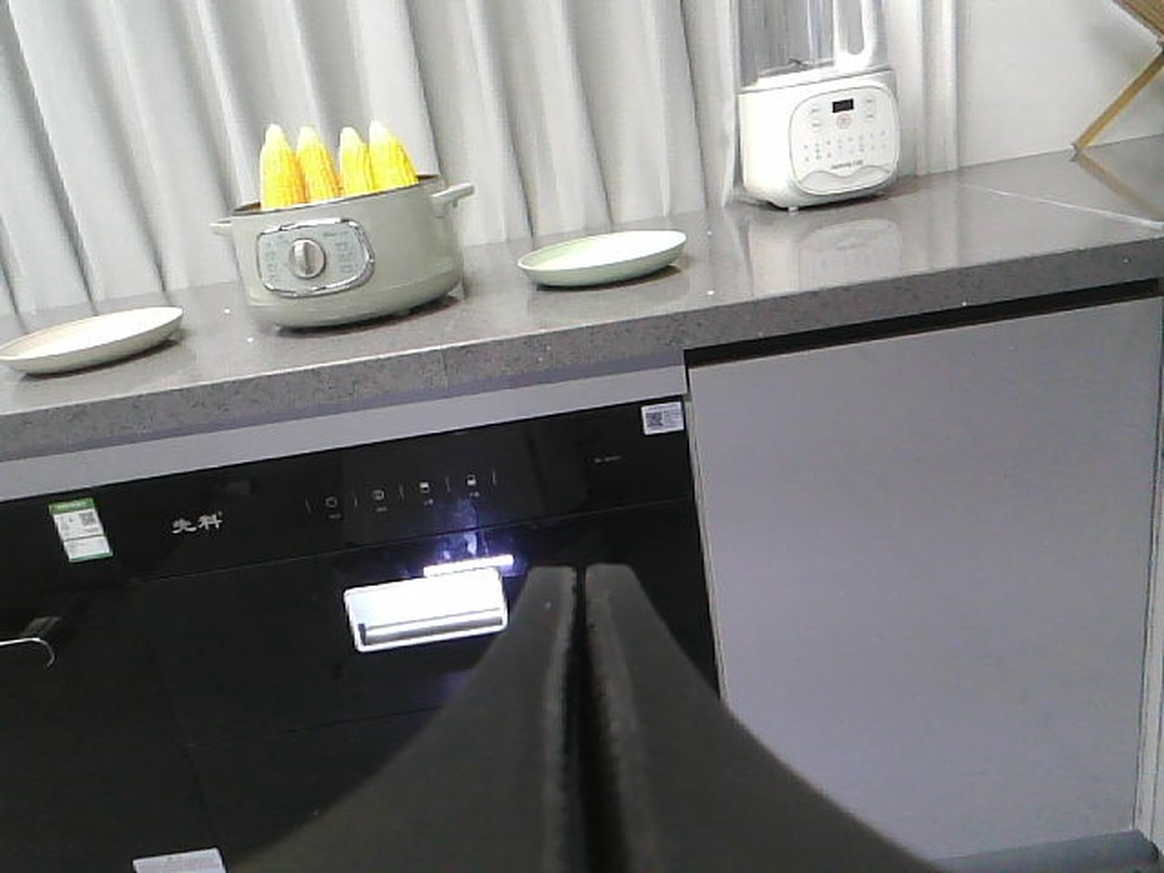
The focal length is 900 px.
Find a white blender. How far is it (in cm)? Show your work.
Pixel: (819, 95)
Edge pixels: (737, 104), (895, 104)
Size in pixels = 895 - 737 = 158 px
Actual size ≈ 21.6 cm
Distance from the camera = focal length · actual size / size in pixels = 900 · 21.6 / 158 = 123.0 cm
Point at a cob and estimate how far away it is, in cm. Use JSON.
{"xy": [280, 177], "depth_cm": 105.0}
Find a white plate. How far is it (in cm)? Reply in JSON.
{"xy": [33, 355], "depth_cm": 96.8}
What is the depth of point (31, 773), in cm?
101.0
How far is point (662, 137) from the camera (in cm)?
141.5
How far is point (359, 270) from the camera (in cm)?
93.7
